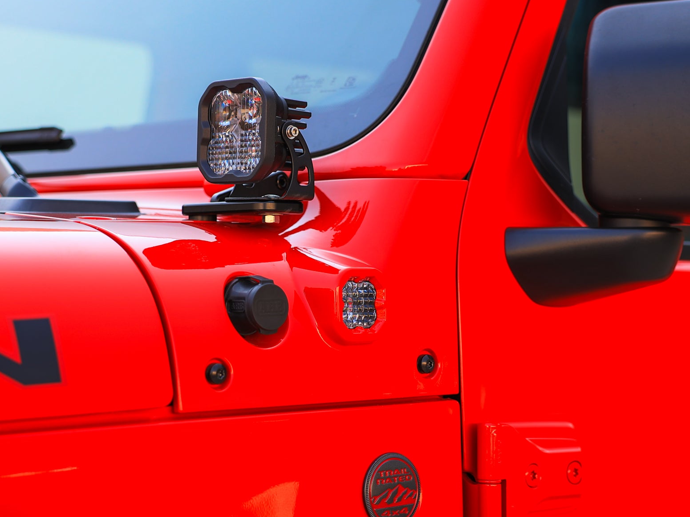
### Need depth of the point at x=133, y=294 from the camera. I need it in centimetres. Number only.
125.3

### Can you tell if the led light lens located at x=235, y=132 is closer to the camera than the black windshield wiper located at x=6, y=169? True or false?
true

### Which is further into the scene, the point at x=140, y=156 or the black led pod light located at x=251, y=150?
point at x=140, y=156

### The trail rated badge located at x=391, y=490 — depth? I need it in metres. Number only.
1.342

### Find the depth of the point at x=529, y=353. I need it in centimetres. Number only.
145.9

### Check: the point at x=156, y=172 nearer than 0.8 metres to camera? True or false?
false

